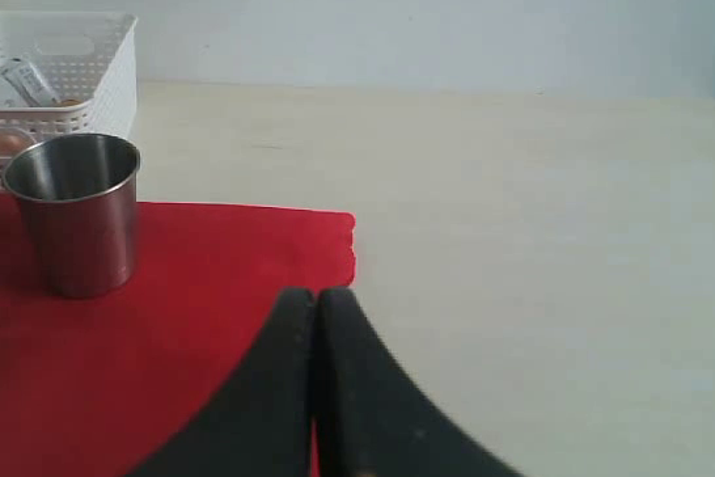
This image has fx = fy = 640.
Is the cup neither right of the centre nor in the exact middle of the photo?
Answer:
yes
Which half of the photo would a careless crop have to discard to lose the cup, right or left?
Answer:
left
